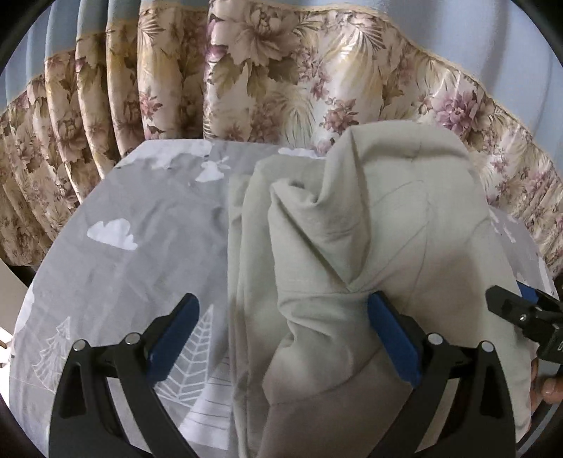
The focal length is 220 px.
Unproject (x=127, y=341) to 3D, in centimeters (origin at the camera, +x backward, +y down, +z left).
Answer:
(-6.0, 4.3, 6.0)

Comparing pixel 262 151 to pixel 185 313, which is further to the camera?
pixel 262 151

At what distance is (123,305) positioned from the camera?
128 millimetres

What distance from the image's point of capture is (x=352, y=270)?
0.109 metres

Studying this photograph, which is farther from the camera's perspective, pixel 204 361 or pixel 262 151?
pixel 262 151

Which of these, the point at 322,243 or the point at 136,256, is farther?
the point at 136,256

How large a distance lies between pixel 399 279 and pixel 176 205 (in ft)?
0.689

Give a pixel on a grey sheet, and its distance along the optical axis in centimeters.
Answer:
(141, 247), 16.7 centimeters

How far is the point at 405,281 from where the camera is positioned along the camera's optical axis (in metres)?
0.104

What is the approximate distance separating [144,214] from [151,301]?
10.1 centimetres

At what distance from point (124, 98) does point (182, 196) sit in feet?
0.940

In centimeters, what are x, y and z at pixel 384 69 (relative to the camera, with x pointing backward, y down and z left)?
(-23.9, -25.2, -16.1)

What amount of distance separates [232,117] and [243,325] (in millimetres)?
325

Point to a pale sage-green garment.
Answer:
(369,247)

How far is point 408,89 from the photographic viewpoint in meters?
0.314

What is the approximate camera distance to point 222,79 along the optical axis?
0.259 m

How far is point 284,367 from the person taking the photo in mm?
99

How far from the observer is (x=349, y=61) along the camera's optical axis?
22.5 cm

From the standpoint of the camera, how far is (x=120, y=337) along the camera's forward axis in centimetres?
11.1
